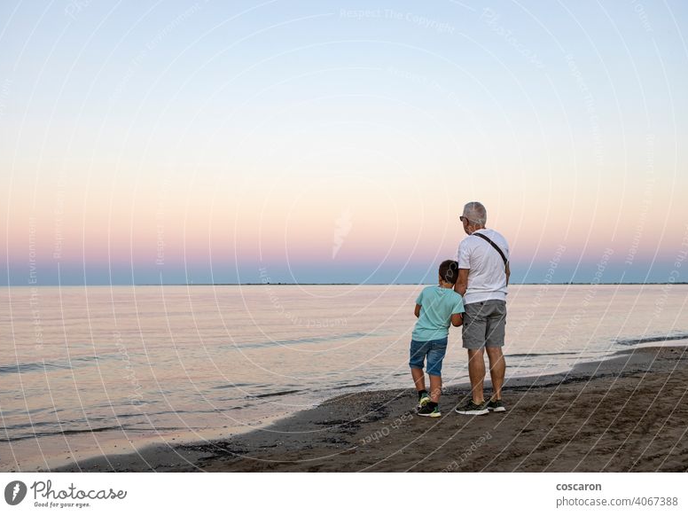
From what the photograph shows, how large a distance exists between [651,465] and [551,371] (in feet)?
34.0

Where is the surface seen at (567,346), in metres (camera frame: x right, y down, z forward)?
(8.53, 3.36, 24.39)

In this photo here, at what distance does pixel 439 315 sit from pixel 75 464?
5.68 meters

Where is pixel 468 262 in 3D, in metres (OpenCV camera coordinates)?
(1.81, 0.07, 9.31)

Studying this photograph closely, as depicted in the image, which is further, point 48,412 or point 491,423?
point 48,412

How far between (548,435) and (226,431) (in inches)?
217

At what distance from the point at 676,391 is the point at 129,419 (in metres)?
10.1

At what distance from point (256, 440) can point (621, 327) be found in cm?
2912

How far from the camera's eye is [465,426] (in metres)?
8.80

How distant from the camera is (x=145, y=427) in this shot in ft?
37.9

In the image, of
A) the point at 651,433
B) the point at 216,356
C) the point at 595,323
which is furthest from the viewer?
the point at 595,323

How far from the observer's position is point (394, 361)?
814 inches

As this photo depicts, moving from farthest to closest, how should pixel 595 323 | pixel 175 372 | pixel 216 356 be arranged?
pixel 595 323 → pixel 216 356 → pixel 175 372

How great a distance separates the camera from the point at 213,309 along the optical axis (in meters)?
56.9

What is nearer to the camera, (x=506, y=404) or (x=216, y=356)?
(x=506, y=404)

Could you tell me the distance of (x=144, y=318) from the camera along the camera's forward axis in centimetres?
4454

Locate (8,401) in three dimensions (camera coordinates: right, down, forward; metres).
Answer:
(-7.62, 3.25, 14.48)

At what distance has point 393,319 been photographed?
43.2m

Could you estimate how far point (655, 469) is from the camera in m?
6.64

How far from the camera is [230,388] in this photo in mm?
15918

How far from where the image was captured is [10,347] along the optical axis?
2534 cm

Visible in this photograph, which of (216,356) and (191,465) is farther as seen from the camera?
(216,356)

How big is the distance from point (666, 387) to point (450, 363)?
25.6ft
